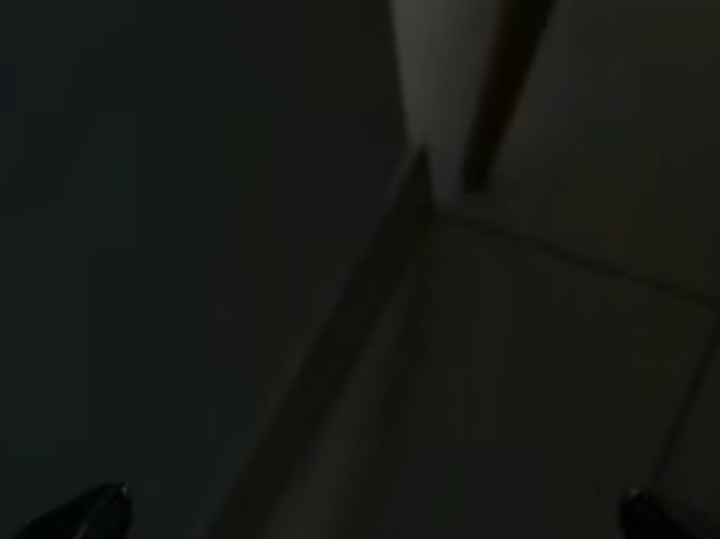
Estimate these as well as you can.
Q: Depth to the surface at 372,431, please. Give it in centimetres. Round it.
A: ~88 centimeters
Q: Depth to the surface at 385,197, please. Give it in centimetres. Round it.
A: ~94 centimeters
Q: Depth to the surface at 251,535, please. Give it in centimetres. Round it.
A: ~84 centimeters
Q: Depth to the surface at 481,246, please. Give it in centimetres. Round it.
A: ~96 centimeters
